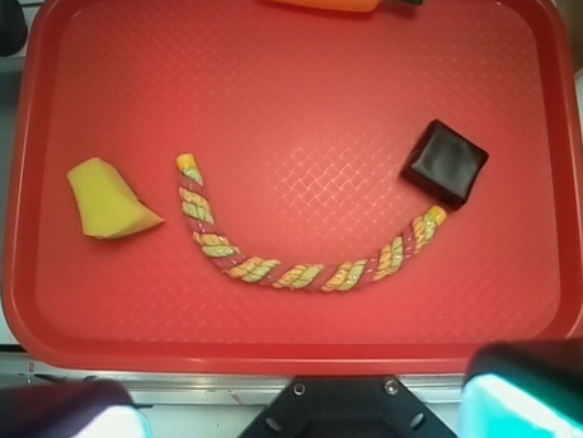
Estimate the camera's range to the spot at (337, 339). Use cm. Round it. 28
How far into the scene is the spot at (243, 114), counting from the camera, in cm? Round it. 31
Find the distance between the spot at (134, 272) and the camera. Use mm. 294
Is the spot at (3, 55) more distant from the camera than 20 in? No.
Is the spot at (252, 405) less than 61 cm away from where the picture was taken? Yes.
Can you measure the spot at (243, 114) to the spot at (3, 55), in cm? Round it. 20
